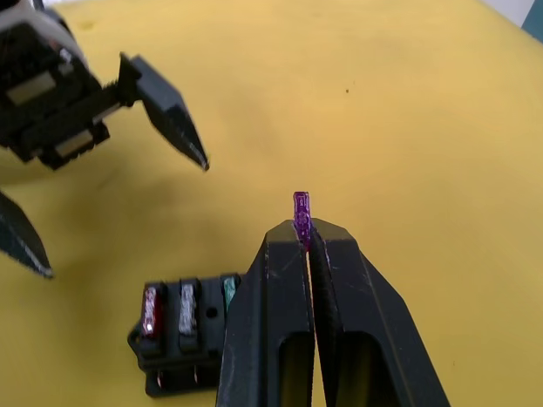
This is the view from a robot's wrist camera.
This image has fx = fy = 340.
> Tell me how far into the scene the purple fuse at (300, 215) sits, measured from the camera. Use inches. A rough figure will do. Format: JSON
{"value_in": 4}
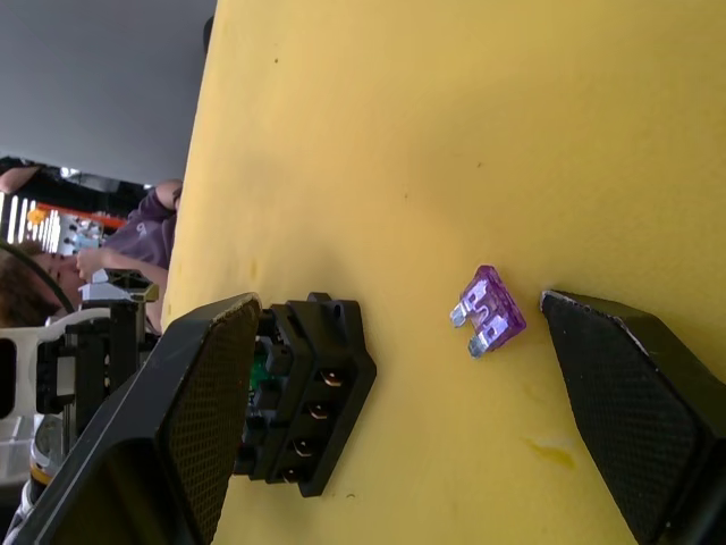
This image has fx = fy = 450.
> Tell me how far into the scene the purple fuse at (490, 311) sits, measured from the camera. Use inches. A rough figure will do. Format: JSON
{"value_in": 4}
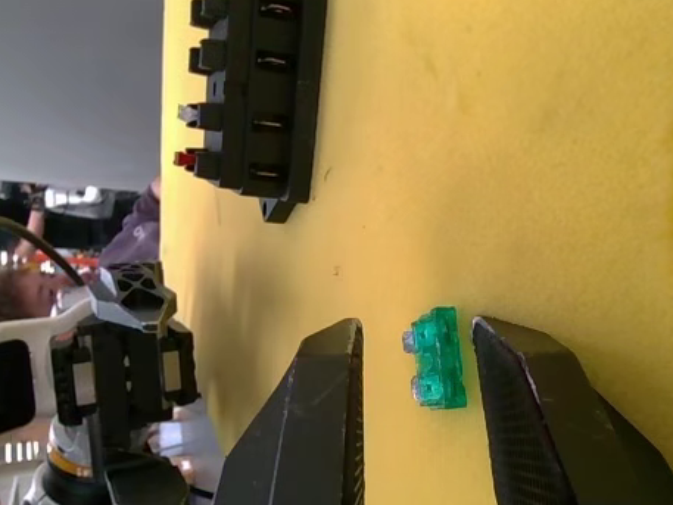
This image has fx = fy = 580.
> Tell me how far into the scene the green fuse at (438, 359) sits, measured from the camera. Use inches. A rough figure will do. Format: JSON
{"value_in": 4}
